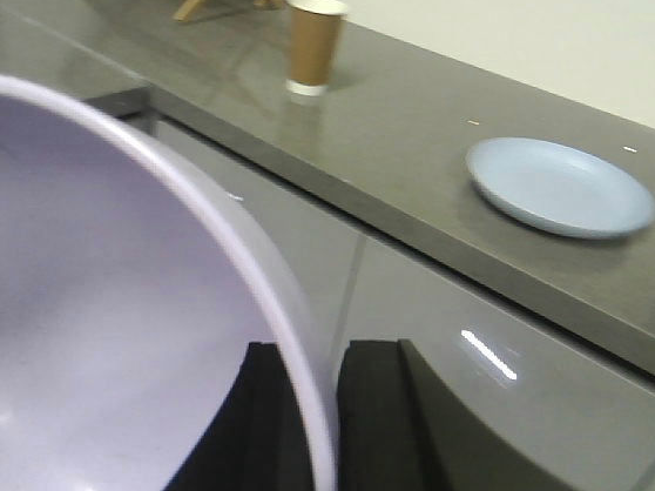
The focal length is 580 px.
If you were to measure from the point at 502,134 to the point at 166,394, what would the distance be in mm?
840

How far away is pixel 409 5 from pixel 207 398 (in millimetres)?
1220

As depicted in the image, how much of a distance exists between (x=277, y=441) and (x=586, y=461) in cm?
67.5

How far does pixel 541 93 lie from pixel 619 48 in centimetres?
14.4

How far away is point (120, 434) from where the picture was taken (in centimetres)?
15.9

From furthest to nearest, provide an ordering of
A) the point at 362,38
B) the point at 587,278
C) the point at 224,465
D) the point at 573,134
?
1. the point at 362,38
2. the point at 573,134
3. the point at 587,278
4. the point at 224,465

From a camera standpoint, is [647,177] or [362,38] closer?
[647,177]

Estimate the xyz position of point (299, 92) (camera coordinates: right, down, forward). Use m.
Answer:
(-0.044, -0.245, 0.921)

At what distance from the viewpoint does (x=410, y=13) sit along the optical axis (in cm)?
122.6

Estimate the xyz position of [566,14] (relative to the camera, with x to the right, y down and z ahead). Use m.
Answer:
(0.430, -0.416, 1.042)

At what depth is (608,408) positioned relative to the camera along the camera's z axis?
613 mm

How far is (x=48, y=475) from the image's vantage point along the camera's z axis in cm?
15.7

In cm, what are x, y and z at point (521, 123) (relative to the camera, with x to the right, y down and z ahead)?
(31.9, -20.0, 95.3)

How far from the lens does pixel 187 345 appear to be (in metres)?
0.151

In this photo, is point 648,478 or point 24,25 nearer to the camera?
point 648,478

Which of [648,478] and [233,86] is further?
[233,86]

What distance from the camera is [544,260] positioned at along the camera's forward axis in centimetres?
63.2

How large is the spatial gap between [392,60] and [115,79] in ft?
1.725

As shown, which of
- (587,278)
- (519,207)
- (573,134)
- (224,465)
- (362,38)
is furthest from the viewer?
(362,38)

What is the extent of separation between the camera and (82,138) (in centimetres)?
11.7

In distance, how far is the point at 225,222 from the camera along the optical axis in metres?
0.094

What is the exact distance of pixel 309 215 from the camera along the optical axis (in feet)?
2.549

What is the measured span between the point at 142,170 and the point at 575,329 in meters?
0.569
